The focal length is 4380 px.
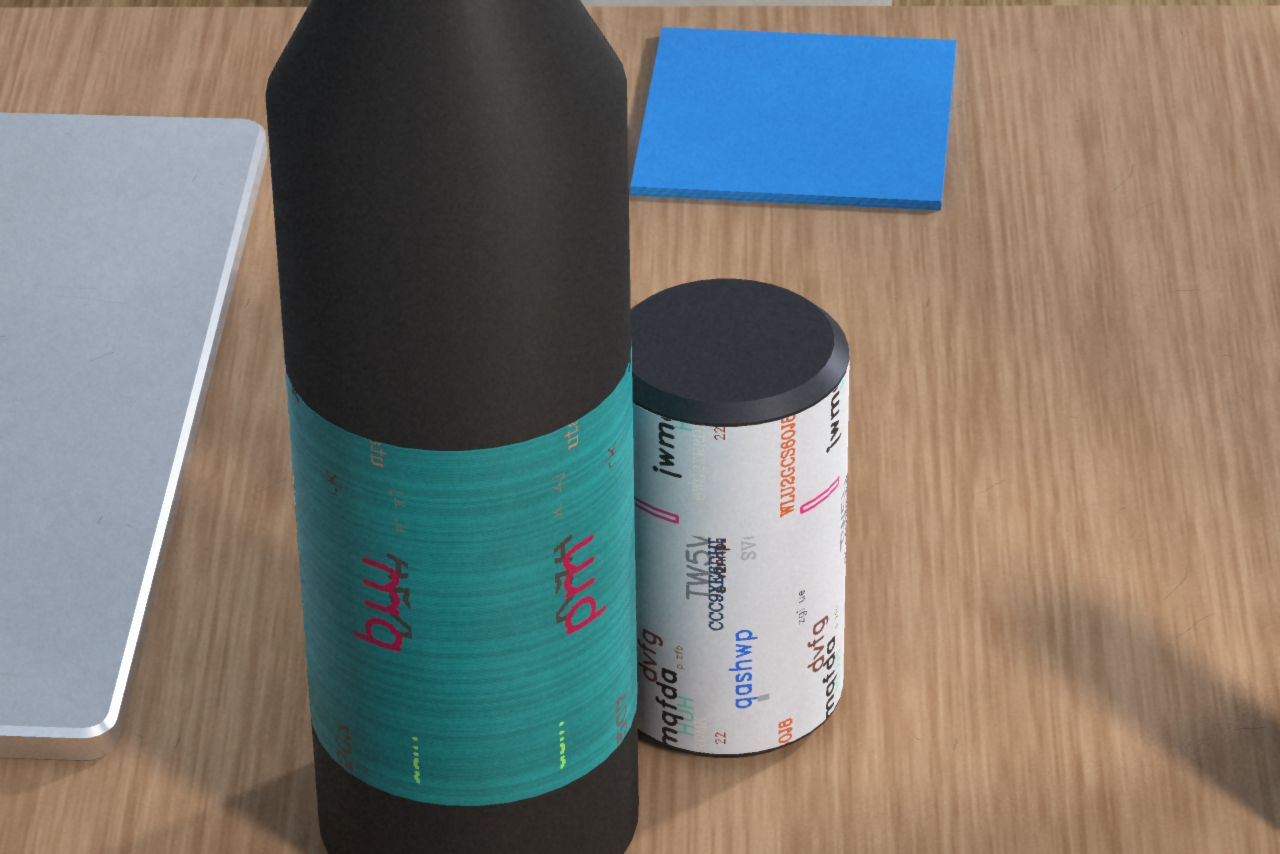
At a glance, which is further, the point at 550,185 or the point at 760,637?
the point at 760,637

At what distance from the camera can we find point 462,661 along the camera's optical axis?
3.655 ft

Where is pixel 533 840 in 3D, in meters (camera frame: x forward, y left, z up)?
(1.154, 0.028, -0.109)

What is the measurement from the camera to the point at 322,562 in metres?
1.118

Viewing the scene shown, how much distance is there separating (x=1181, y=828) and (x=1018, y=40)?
416mm

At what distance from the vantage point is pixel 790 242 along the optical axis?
1.427m

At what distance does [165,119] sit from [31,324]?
4.90 inches

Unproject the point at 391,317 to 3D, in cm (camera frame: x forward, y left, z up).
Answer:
(105.4, 6.0, 2.6)

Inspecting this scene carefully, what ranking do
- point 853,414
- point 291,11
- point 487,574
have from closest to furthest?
point 487,574 < point 853,414 < point 291,11

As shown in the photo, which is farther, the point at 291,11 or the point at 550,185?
the point at 291,11

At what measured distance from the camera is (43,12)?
5.091 ft

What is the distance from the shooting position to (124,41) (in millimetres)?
1535

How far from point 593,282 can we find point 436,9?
0.276 ft

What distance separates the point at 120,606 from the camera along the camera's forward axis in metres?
1.258

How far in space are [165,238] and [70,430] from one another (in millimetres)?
107

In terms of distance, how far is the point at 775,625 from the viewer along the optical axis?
3.900 feet

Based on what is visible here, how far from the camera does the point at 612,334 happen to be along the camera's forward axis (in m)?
1.085
